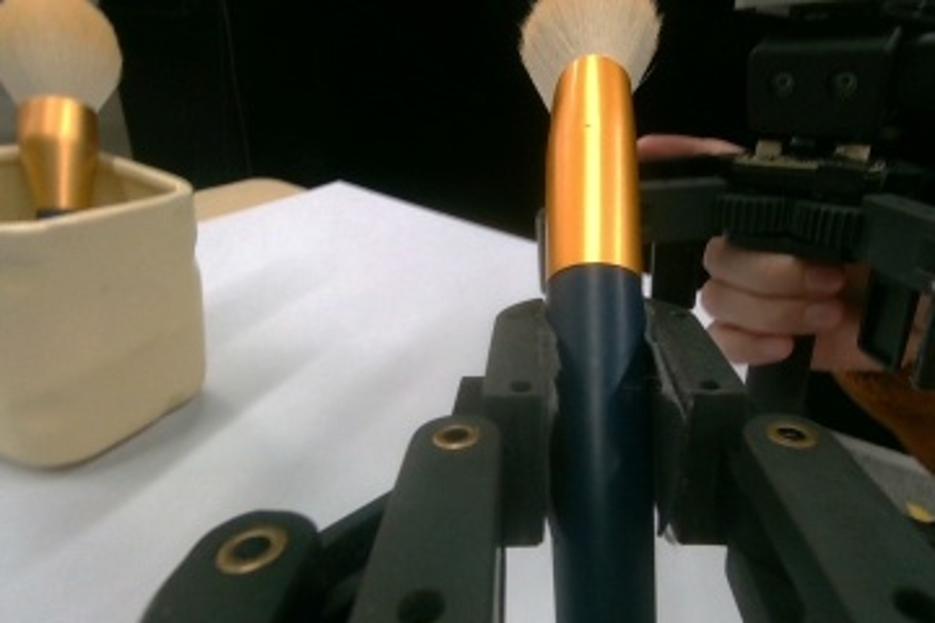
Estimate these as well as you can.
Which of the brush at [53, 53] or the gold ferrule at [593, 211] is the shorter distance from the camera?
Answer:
The gold ferrule
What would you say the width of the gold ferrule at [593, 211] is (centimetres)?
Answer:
1.5 cm
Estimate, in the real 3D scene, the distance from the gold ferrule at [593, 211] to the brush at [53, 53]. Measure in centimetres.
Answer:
26.0 cm
